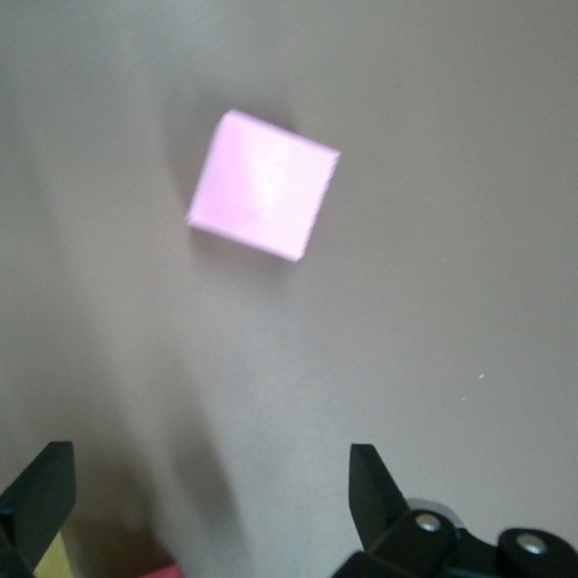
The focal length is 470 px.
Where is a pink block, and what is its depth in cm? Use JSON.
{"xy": [265, 177], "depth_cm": 24.5}
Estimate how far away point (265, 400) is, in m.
0.335
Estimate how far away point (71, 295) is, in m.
0.303
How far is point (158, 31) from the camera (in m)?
0.278
